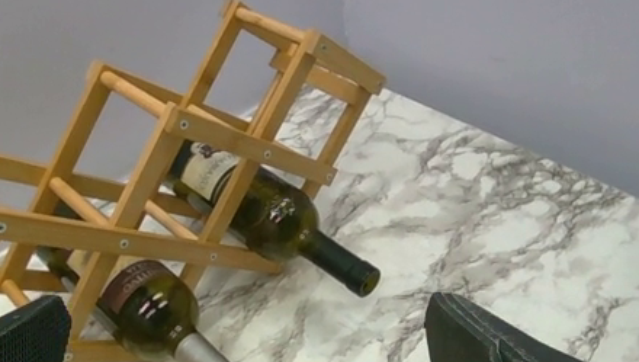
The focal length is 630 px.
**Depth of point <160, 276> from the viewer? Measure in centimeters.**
51.8cm

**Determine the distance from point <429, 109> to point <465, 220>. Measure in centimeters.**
22.4cm

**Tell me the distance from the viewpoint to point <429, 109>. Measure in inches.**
34.8in

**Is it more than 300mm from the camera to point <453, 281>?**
Yes

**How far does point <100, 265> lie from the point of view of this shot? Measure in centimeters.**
48.2cm

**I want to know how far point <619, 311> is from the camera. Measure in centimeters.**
60.4cm

